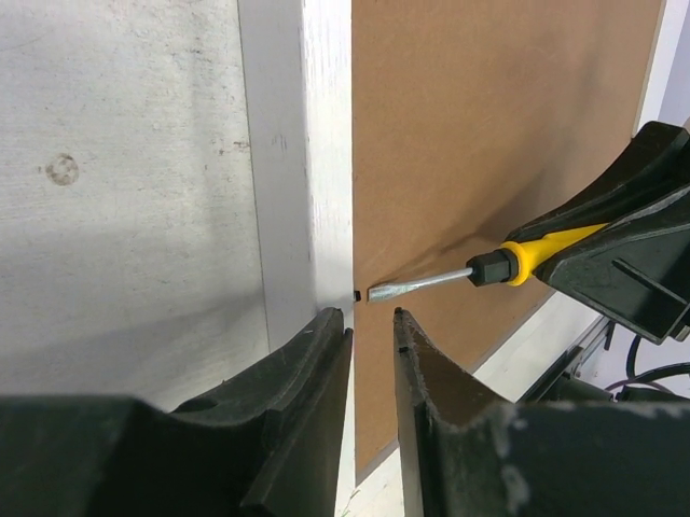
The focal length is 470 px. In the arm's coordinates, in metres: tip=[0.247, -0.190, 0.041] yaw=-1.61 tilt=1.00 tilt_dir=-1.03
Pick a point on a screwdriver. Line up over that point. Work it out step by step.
Screwdriver: at (504, 266)
Where the gripper would land: (290, 286)
Offset right in the picture ≈ 0.080 m
Offset up in the picture ≈ -0.008 m (measured in the arm's xy plane; from this camera angle, the point appears above the landing spot)
Picture right, in the arm's axes = (cos(yaw), sin(yaw)) = (cos(-1.61), sin(-1.61)) = (-0.039, -0.999)
Picture up, in the arm's axes = (-sin(yaw), cos(yaw)) = (0.999, -0.039)
Move = offset right · picture right + offset up · picture up = 0.080 · (-0.039, -0.999) + (-0.008) · (0.999, -0.039) = (-0.011, -0.080) m
New position = tip + move = (0.247, -0.190) + (-0.011, -0.080) = (0.236, -0.270) m
Distance to move = √((-0.011)² + (-0.080)²) = 0.081 m
Already lined up (within 0.02 m)? 0.081 ≥ 0.02, so no
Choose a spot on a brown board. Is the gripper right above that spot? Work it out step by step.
Brown board: at (497, 81)
Where the gripper would land: (290, 286)
Offset right in the picture ≈ 0.105 m
Offset up in the picture ≈ 0.067 m
Picture right, in the arm's axes = (cos(yaw), sin(yaw)) = (cos(-1.61), sin(-1.61)) = (-0.039, -0.999)
Picture up, in the arm's axes = (-sin(yaw), cos(yaw)) = (0.999, -0.039)
Move = offset right · picture right + offset up · picture up = 0.105 · (-0.039, -0.999) + 0.067 · (0.999, -0.039) = (0.063, -0.108) m
New position = tip + move = (0.247, -0.190) + (0.063, -0.108) = (0.310, -0.298) m
Distance to move = √(0.063² + (-0.108)²) = 0.125 m
Lined up (within 0.02 m)? 0.125 ≥ 0.02, so no
